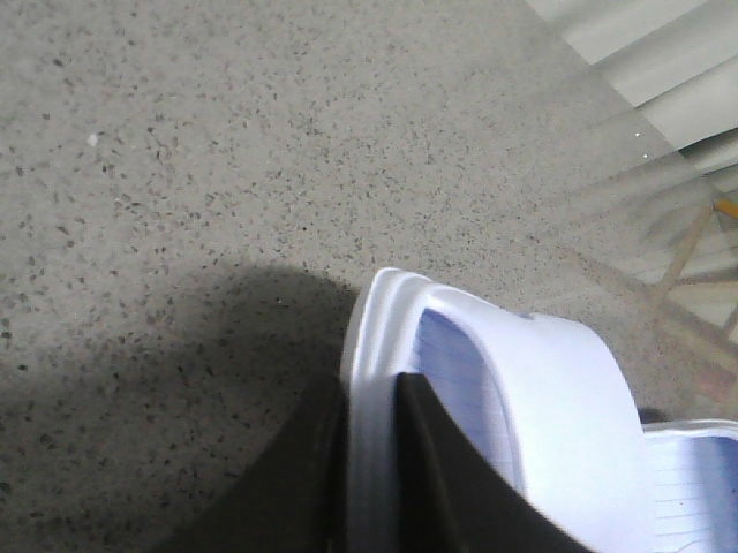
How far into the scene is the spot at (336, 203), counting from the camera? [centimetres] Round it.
25 centimetres
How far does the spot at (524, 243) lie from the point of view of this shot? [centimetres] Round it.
37 centimetres
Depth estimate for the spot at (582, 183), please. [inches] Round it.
19 inches
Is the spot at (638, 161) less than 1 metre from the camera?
yes
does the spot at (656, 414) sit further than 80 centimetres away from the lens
no
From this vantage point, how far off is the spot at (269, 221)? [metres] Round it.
0.22 metres
